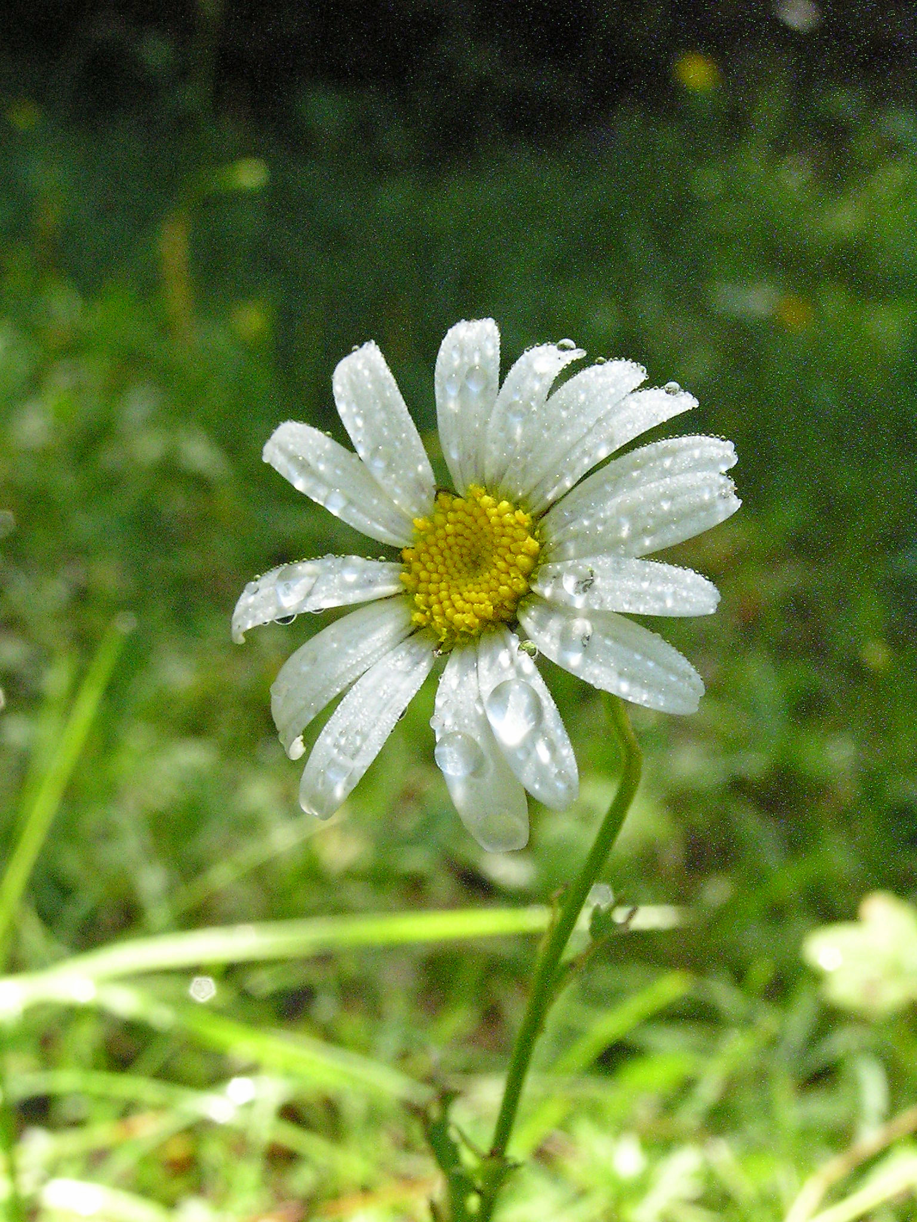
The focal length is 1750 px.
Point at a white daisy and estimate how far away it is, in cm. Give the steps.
Position in the image: (489, 568)
Edges: (317, 814), (632, 363)
Apparent span = sqrt((632 - 317)**2 + (814 - 363)**2) = 550 px
Physical span ~ 4.3 cm
Distance = focal length * physical span / apparent span = 1750 * 4.3 / 550 = 13.7 cm
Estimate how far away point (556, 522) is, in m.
0.14
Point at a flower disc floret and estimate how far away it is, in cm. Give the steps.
Position in the image: (468, 564)
Edges: (440, 645), (497, 497)
Apparent span = sqrt((497 - 440)**2 + (645 - 497)**2) = 159 px
Physical span ~ 1.3 cm
Distance = focal length * physical span / apparent span = 1750 * 1.3 / 159 = 14.3 cm
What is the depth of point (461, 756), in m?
0.13
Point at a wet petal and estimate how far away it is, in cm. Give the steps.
Position in the image: (477, 760)
Edges: (452, 650), (504, 851)
Apparent span = sqrt((504 - 452)**2 + (851 - 650)**2) = 208 px
Physical span ~ 1.5 cm
Distance = focal length * physical span / apparent span = 1750 * 1.5 / 208 = 12.6 cm
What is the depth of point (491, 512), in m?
0.14
